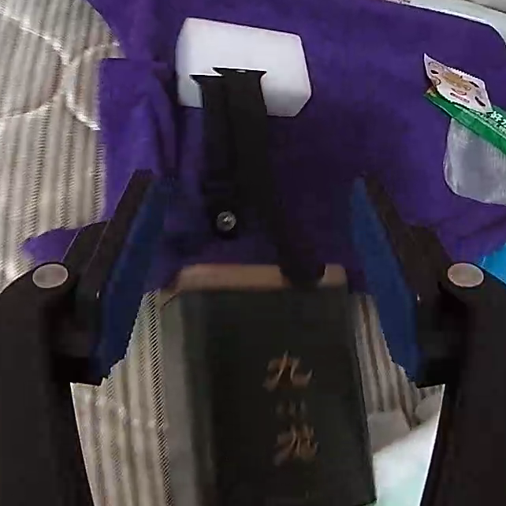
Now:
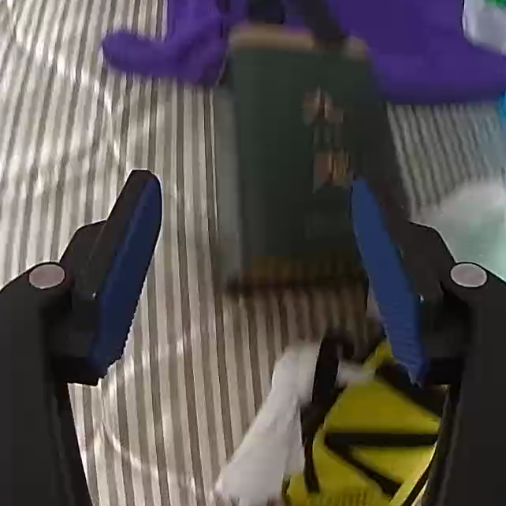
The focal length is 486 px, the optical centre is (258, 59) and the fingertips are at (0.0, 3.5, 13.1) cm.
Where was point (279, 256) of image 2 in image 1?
out of view
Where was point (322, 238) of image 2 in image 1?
out of view
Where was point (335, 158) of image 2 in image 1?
[299, 432]
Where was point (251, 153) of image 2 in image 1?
[205, 406]
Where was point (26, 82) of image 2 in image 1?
out of view
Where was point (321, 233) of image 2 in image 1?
[282, 505]
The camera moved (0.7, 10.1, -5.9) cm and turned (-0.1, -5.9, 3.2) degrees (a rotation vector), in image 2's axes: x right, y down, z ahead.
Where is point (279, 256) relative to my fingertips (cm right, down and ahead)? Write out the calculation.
Match in image 1: out of view, so can't triangulate
Estimated depth ≈ 17.6 cm
Right of the camera ≈ 0.8 cm
Down from the camera ≈ 7.6 cm
Offset = (right, down, depth) − fingertips = (0.8, 7.6, 17.6) − (0.0, 3.5, 13.1) = (0.8, 4.1, 4.5) cm
Would the fingertips close on that exact spot? no
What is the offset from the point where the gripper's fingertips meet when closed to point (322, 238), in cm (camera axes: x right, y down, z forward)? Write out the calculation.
Match in image 1: out of view, so can't triangulate
Estimated depth ≈ 18.3 cm
Right of the camera ≈ 2.6 cm
Down from the camera ≈ 7.1 cm
Offset = (right, down, depth) − fingertips = (2.6, 7.1, 18.3) − (0.0, 3.5, 13.1) = (2.6, 3.6, 5.2) cm
Would the fingertips close on that exact spot? no
